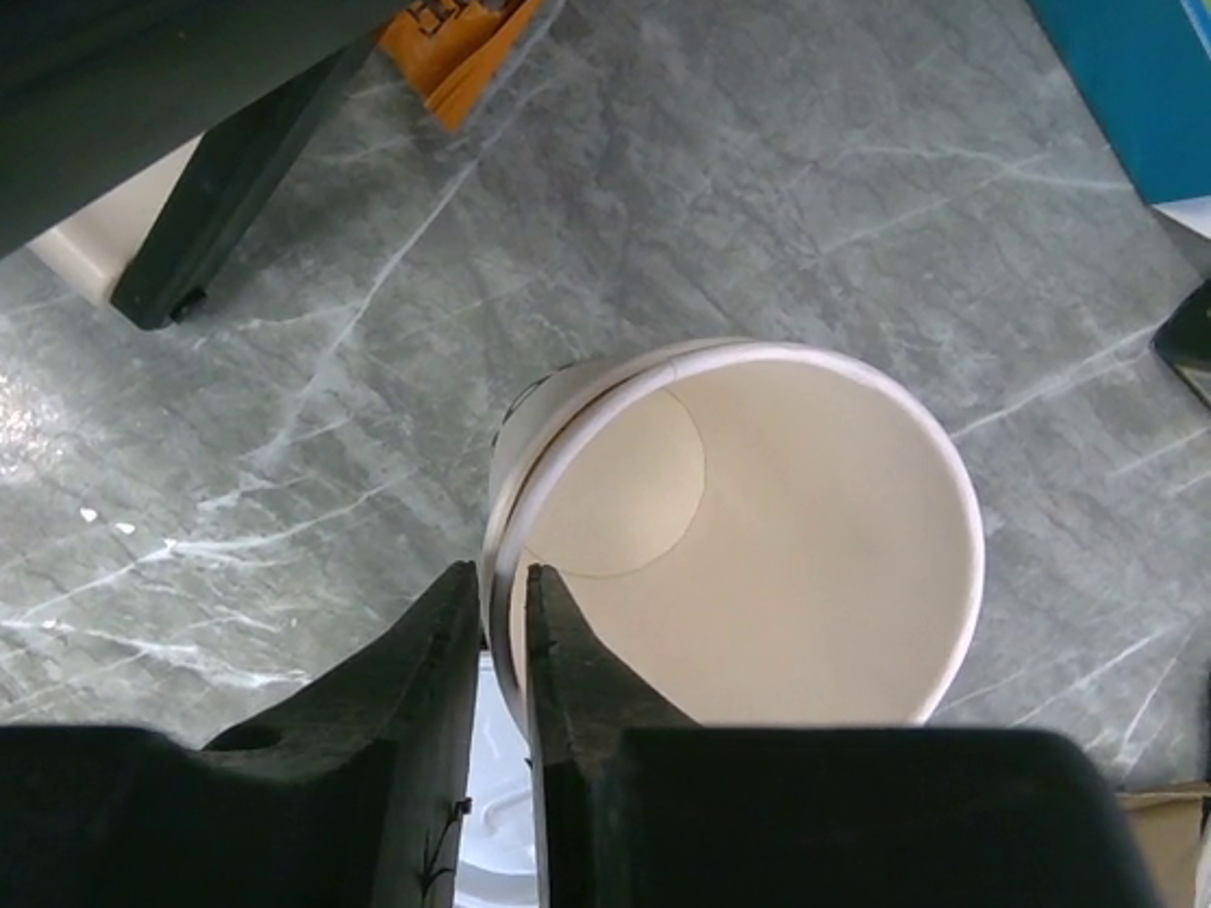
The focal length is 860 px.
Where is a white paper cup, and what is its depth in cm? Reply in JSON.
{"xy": [755, 513], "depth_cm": 21.7}
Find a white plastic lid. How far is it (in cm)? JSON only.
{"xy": [498, 872], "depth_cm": 26.7}
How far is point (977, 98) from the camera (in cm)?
26.4
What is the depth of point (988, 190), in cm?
27.0
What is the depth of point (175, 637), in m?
0.26
